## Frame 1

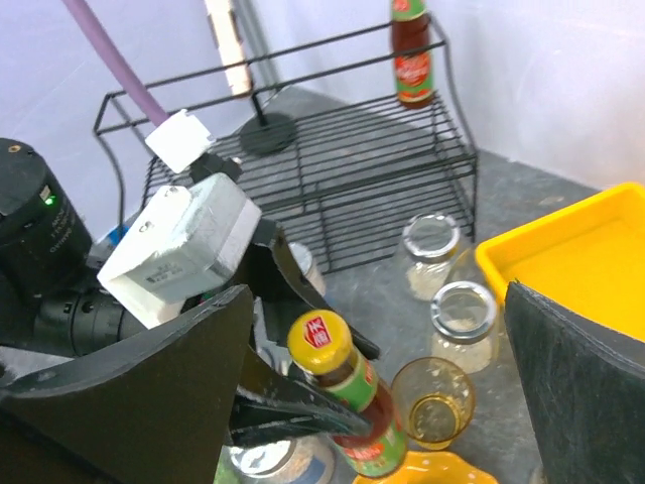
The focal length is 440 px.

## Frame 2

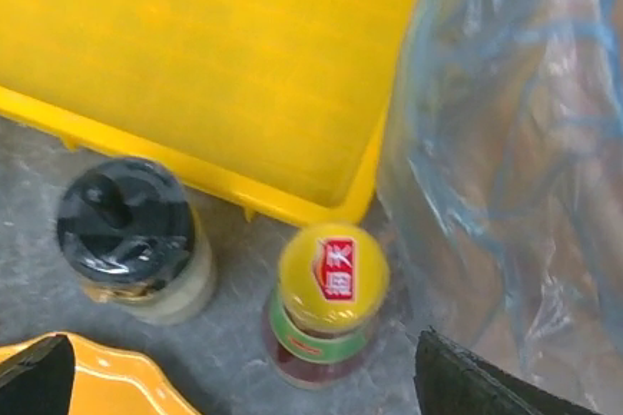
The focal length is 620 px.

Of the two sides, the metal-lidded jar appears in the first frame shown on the right.
